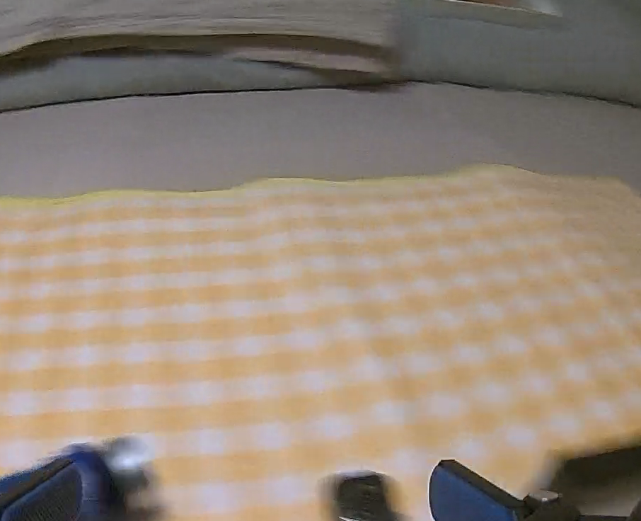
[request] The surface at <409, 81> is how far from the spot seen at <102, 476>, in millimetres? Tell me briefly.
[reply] Close to 859 millimetres.
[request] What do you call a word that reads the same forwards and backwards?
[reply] A palindrome
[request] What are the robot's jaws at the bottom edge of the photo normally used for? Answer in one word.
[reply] Gripping
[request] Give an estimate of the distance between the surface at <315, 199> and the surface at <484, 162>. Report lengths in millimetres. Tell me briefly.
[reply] approx 268 millimetres
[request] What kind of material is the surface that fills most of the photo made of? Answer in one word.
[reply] Fabric
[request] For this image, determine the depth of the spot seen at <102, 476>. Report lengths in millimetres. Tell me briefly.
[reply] 212 millimetres or so.
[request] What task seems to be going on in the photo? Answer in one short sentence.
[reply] A gripper seems to be handling or moving over a checked cloth.
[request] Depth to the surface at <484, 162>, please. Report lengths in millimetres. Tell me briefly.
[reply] Roughly 665 millimetres from the viewpoint.
